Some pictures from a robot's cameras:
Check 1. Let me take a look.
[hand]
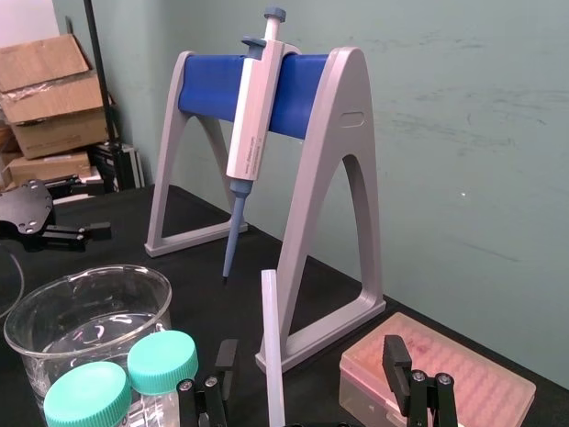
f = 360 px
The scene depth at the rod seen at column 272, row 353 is 15 cm.
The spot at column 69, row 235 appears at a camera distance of 35 cm.
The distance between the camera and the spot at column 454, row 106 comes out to 60 cm.
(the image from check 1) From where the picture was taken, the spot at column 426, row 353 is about 28 cm away.
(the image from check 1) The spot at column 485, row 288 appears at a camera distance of 63 cm.
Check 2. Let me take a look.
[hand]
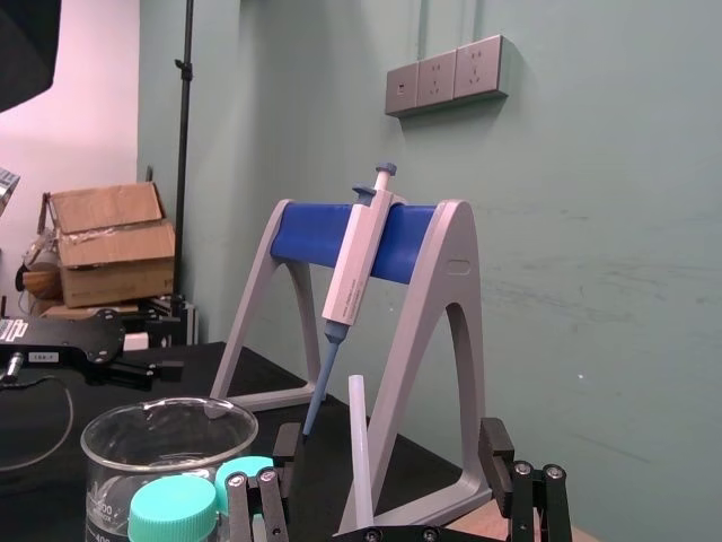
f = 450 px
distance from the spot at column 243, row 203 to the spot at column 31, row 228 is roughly 145 cm
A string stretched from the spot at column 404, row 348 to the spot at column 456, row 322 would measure 6 cm.
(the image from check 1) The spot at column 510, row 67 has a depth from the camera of 52 cm.
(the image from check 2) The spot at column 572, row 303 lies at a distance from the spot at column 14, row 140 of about 253 cm.
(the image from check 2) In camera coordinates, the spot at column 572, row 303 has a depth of 66 cm.
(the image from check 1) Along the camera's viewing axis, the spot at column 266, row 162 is 99 cm out.
